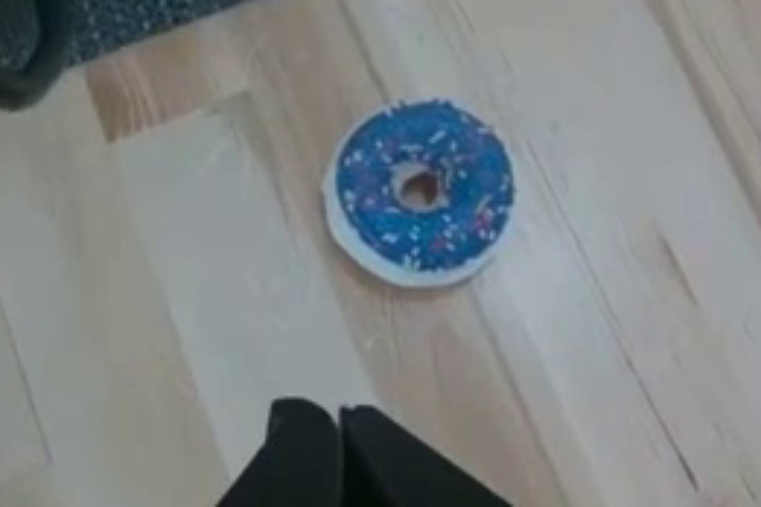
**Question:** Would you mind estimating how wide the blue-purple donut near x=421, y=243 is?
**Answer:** Somewhere near 46 millimetres.

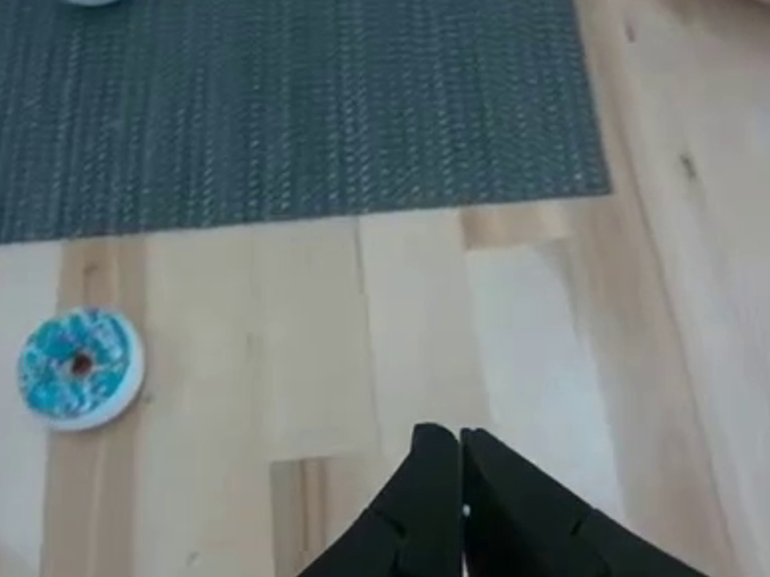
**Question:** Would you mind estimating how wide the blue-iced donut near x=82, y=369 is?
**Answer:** Somewhere near 47 millimetres.

